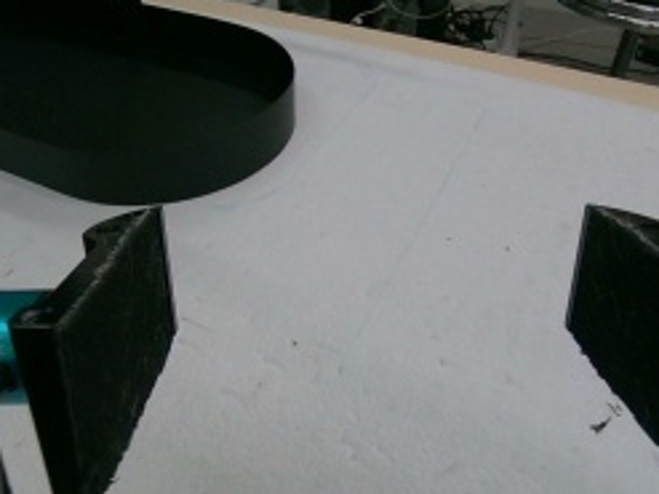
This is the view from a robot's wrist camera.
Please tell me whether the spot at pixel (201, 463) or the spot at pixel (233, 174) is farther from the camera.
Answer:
The spot at pixel (233, 174).
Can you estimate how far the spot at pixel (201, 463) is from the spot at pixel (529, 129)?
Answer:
25.8 cm.
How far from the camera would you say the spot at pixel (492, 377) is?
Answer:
20.7 cm.
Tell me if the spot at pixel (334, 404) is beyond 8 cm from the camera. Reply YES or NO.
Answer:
YES.
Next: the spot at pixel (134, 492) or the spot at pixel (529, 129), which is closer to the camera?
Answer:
The spot at pixel (134, 492).
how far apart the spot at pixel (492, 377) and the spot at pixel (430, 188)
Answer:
11.6 cm.
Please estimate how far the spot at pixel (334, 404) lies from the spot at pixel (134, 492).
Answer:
7.0 cm.
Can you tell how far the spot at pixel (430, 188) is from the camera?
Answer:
29.3 cm.
